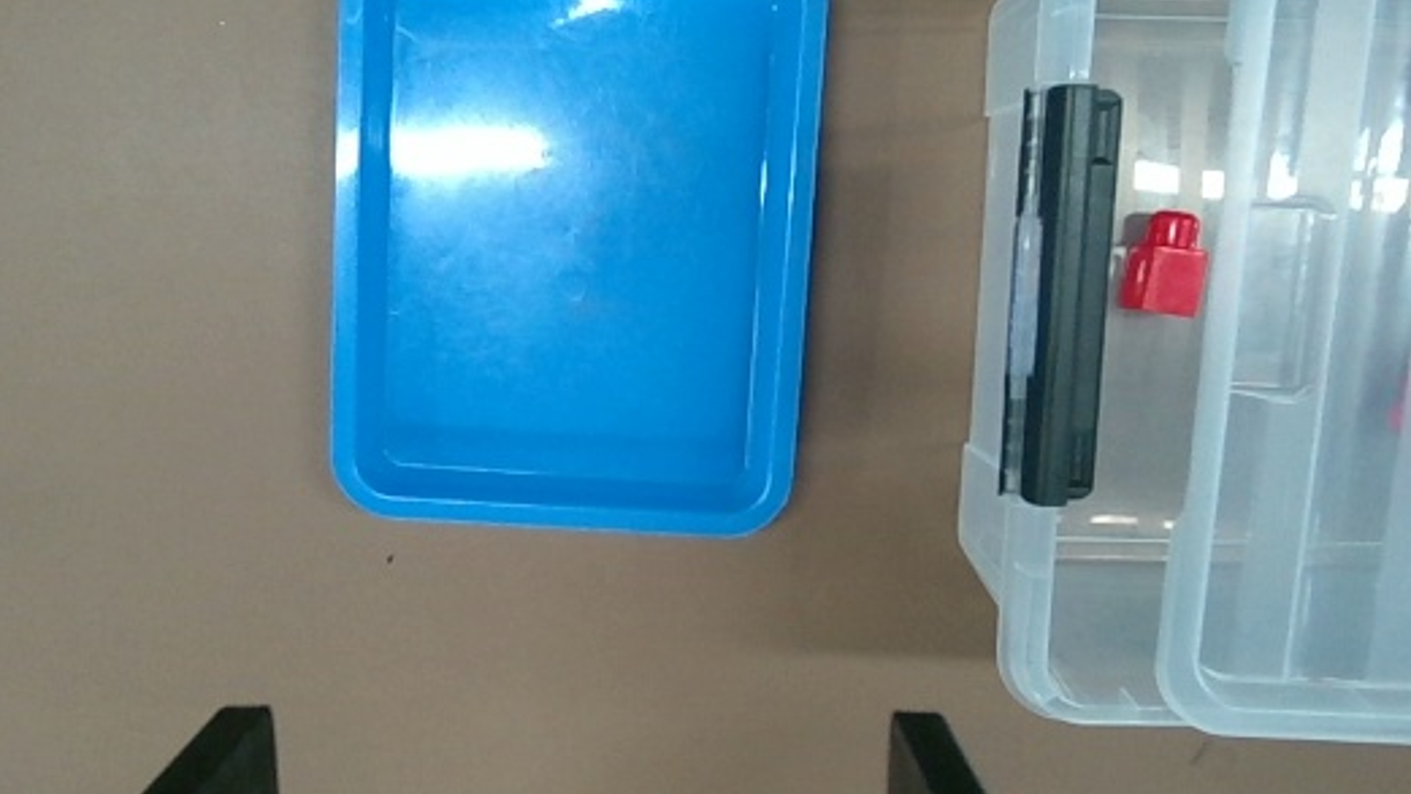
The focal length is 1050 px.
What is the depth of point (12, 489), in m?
0.63
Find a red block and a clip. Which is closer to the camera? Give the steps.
Red block: pixel (1165, 264), depth: about 57.5 cm
Clip: pixel (1068, 296), depth: about 43.9 cm
Compare the depths: 43.9 < 57.5
Closer to the camera: clip
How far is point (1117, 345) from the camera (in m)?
0.62
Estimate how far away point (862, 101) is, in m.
0.60
